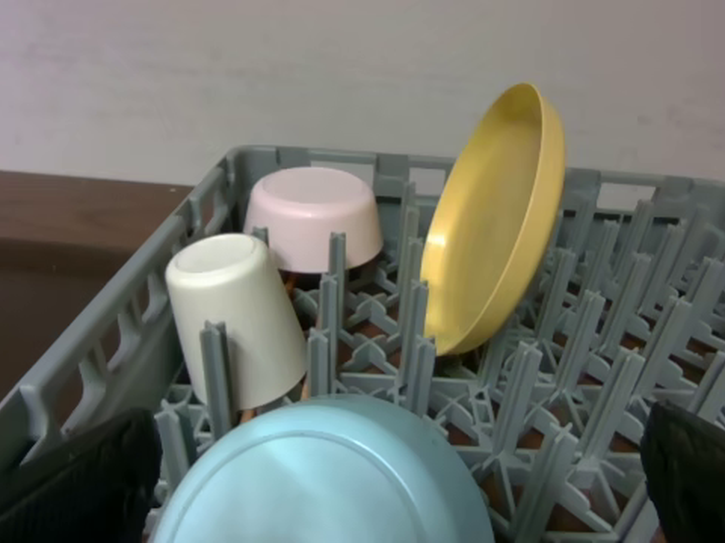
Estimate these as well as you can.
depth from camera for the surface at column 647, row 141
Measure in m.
around 0.559 m
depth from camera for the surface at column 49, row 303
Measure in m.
around 0.402 m
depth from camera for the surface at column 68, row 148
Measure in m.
around 0.621 m
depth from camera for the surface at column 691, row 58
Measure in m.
around 0.511 m
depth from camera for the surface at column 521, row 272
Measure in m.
around 0.237 m
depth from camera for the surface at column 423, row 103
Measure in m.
around 0.560 m
